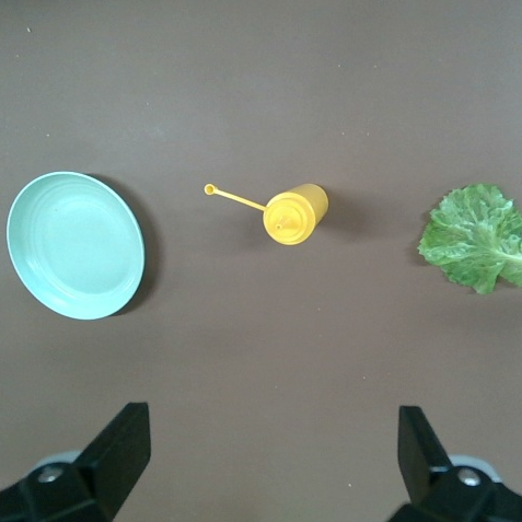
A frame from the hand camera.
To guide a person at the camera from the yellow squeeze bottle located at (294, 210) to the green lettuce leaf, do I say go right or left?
Right
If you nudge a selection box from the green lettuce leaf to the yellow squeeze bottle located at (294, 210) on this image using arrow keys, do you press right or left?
Left
